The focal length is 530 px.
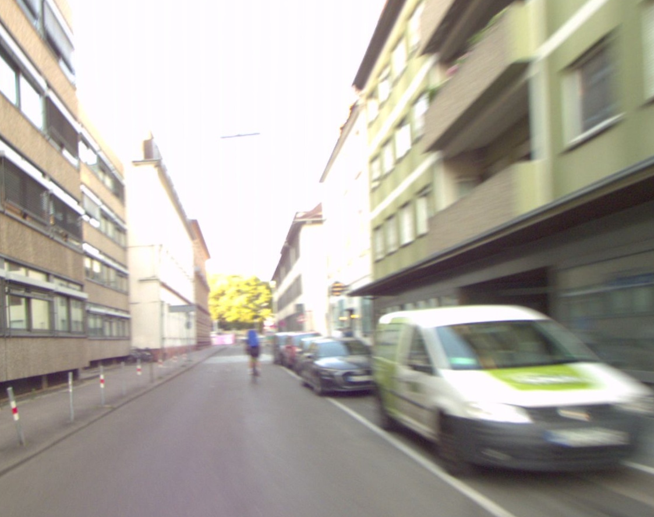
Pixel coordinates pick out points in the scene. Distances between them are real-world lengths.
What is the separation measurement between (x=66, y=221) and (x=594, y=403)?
52.3ft

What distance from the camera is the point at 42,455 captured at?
693cm

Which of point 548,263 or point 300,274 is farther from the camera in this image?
point 300,274

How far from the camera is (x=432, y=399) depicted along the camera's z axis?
607 cm

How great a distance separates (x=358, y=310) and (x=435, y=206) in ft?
37.1

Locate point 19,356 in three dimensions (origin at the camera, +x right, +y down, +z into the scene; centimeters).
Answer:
(-778, 240, 1195)

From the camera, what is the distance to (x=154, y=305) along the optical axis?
35204mm

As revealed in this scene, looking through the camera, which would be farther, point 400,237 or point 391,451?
point 400,237

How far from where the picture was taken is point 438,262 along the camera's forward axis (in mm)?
13437

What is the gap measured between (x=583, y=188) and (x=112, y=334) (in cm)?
2595

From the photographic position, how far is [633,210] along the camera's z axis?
8287 millimetres

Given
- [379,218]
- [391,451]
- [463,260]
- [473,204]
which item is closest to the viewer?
[391,451]

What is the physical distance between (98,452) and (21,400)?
7142mm

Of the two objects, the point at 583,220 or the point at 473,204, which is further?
the point at 473,204

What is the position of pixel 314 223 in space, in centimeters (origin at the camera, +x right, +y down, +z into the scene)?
(-159, -290, 4885)

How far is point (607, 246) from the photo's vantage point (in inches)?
376

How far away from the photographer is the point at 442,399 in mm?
5772

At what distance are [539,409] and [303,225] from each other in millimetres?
44632

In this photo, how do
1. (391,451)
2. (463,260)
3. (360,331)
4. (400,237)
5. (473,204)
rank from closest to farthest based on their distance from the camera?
1. (391,451)
2. (463,260)
3. (473,204)
4. (400,237)
5. (360,331)

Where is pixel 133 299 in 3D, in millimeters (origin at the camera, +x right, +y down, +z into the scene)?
(-13514, 2727, 35053)

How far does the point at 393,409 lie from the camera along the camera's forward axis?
7446 millimetres

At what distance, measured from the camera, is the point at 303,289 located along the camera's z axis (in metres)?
50.0

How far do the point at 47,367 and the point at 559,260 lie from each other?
500 inches
